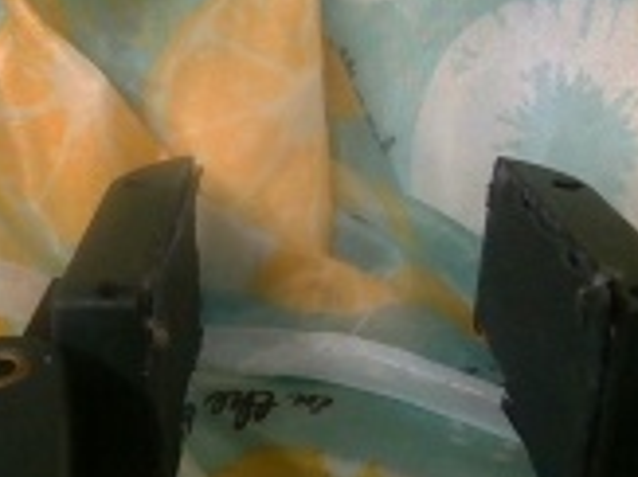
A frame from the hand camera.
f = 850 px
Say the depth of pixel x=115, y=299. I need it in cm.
7.1 centimetres
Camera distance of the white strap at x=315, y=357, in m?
0.097 metres
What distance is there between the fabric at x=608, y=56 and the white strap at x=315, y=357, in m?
0.056 metres
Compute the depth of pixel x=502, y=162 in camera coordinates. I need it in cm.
9.5 centimetres
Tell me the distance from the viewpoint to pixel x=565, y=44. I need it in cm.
11.6 centimetres
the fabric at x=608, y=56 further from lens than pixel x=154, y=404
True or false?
True
